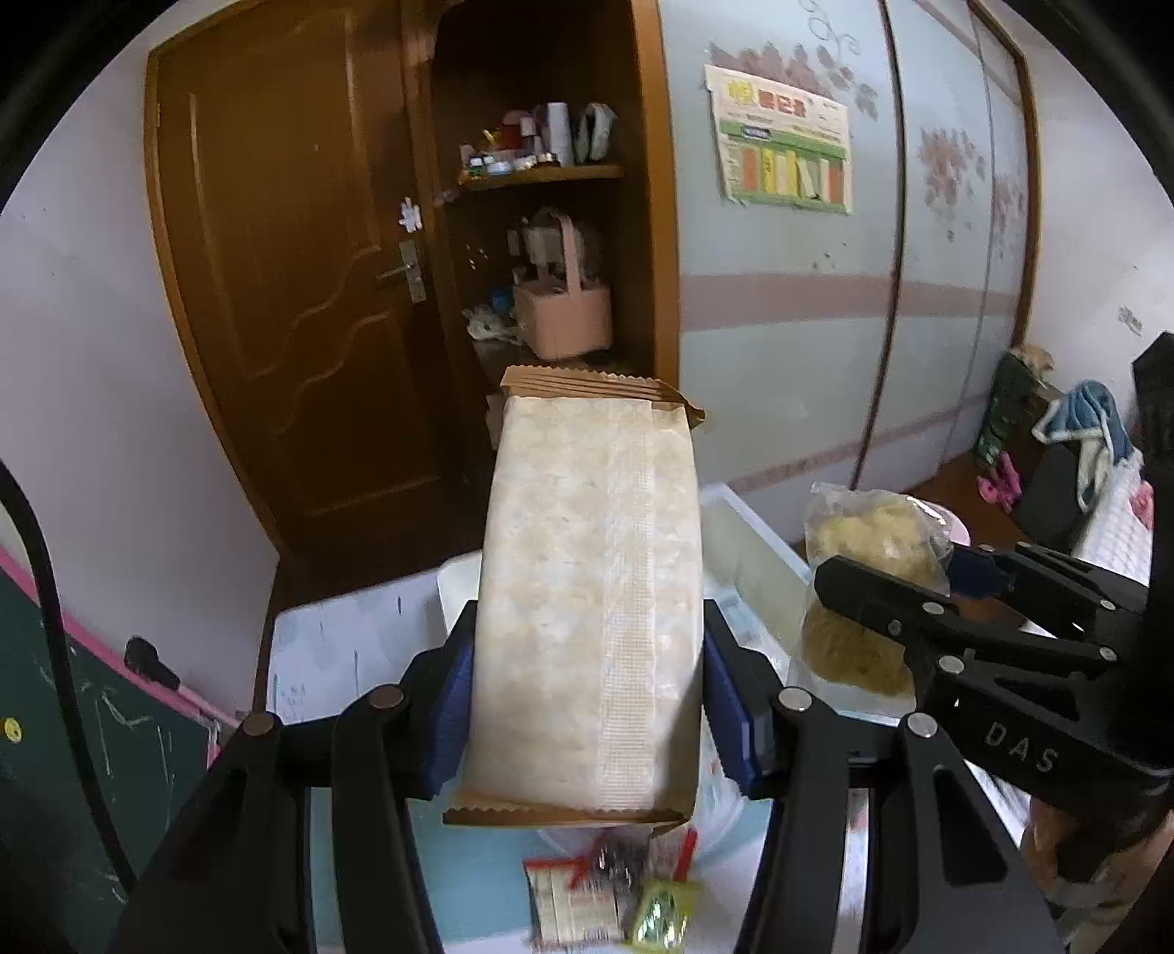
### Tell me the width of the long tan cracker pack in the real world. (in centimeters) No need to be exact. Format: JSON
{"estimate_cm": 5}

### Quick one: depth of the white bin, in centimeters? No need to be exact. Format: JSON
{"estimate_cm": 45}

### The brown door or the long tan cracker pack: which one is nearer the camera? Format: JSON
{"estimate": "long tan cracker pack"}

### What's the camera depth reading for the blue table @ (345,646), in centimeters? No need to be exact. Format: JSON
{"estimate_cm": 45}

